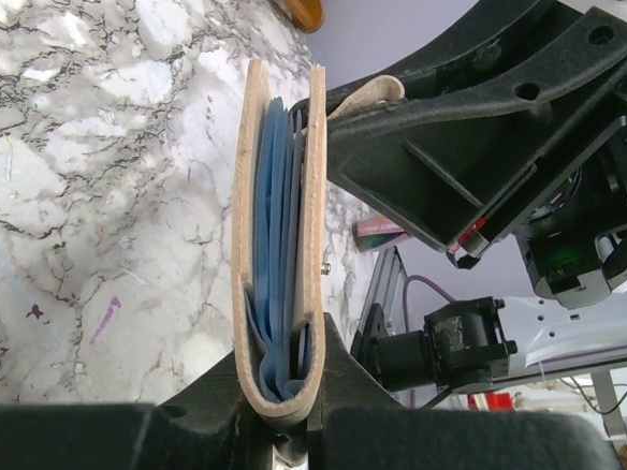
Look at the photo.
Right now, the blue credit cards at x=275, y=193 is 2.6 inches from the gripper tips.
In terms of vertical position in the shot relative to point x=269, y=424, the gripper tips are further up.
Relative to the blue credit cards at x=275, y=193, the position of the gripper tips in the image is lower.
